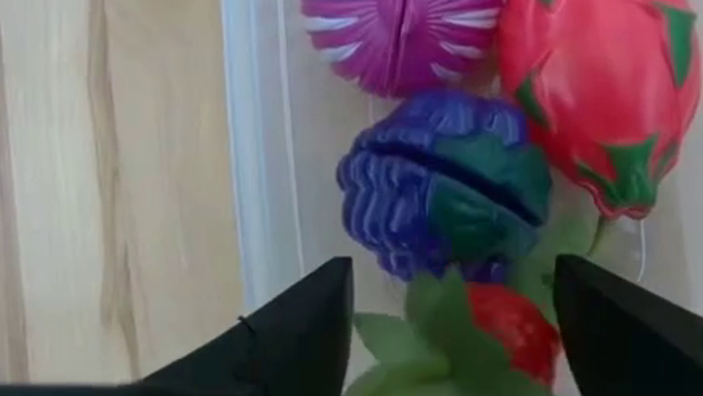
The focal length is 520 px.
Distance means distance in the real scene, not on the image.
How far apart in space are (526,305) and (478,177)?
1.08 inches

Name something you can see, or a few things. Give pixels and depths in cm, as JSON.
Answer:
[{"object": "strawberry", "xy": [505, 338], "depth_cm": 9.5}]

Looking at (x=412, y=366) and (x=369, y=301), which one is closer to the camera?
(x=412, y=366)

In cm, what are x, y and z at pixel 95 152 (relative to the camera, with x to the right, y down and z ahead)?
(-9.4, -1.7, 20.1)

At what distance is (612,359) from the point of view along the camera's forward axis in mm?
78

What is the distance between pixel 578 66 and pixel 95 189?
17.2 cm

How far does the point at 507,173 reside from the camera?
107 millimetres

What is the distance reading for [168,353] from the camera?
0.19 metres

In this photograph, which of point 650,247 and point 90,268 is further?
point 90,268

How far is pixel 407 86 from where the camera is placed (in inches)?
5.16

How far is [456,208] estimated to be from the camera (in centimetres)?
10.6

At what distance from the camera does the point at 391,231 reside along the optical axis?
0.364ft

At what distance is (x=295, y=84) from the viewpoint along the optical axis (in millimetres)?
178

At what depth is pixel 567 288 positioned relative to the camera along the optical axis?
9.4 centimetres

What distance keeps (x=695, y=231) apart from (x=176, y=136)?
172mm

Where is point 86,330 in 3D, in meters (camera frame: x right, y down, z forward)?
(-0.097, 0.049, 0.201)

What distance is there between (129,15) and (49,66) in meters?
0.04

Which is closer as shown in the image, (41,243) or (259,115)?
(259,115)
